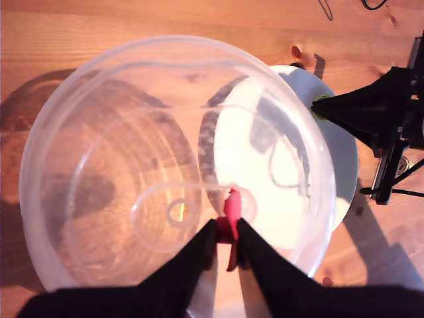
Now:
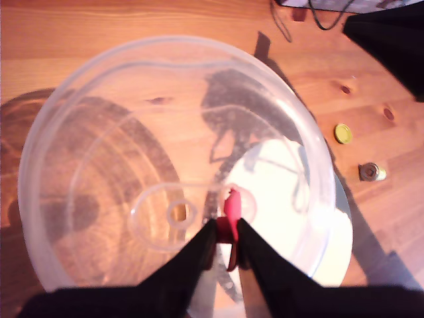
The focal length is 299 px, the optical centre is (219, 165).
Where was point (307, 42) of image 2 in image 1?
[349, 22]
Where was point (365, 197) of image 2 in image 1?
hidden
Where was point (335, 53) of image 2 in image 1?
[376, 37]
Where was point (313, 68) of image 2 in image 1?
[352, 51]
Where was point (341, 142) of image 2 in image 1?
hidden
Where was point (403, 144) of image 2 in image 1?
out of view
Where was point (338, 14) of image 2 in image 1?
out of view
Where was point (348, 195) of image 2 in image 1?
hidden
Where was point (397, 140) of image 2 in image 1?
out of view
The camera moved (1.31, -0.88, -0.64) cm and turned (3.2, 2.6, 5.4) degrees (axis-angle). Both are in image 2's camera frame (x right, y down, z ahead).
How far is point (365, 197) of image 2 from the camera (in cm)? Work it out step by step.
Same point in image 1: hidden, so can't triangulate
Depth by eye ≈ 44.8 cm
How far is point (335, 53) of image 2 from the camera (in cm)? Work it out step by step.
Same point in image 1: (376, 37)
Lens distortion: small
Corrected for the turn = (376, 37) rotated by (-3.2, -2.6, -5.4) degrees = (344, 46)
Disparity in x = 344 − 335 = 9 px, too small to triangulate
Depth by eye ≈ 47.0 cm
